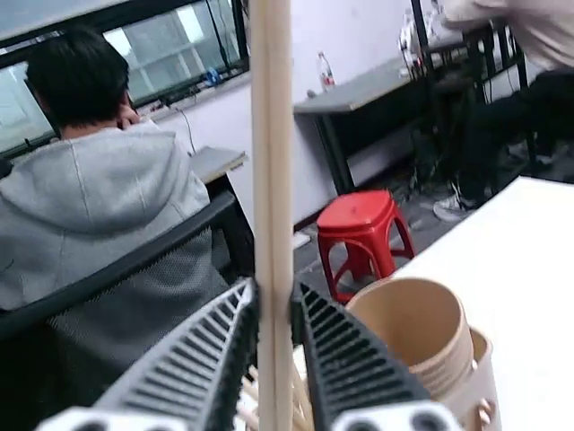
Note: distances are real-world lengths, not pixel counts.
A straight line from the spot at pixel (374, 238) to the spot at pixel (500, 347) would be 97.9 cm long.
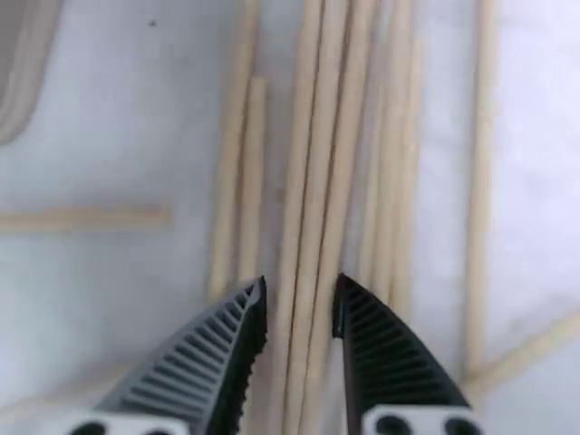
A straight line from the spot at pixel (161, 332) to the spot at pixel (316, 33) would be 10.9 cm long.
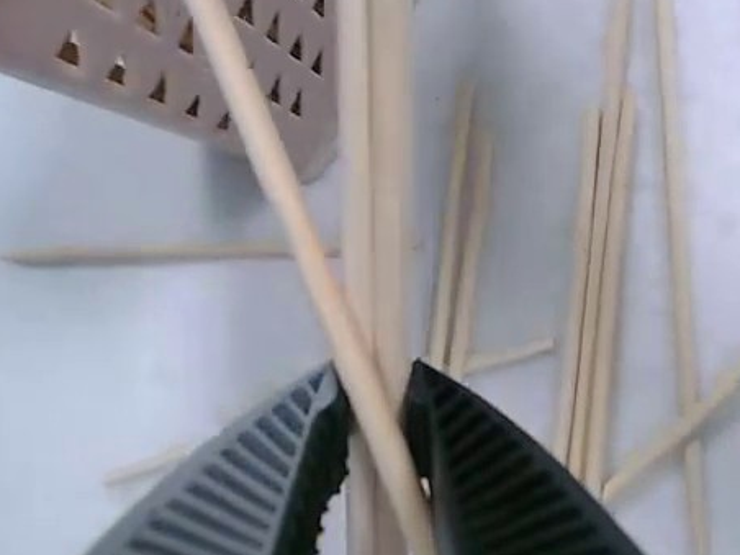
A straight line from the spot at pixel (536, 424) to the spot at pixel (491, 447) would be 15.4 cm long.
